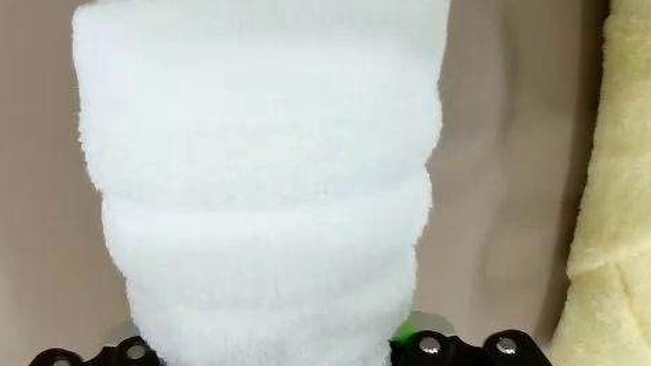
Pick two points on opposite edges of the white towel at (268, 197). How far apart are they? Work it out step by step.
True size: about 6.6 cm
Opposite edges: (93, 185), (430, 209)
Apparent size = sqrt((430 - 93)^2 + (209 - 185)^2) = 338 px
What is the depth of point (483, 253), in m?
0.20
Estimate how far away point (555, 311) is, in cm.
22.6
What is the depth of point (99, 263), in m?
0.16
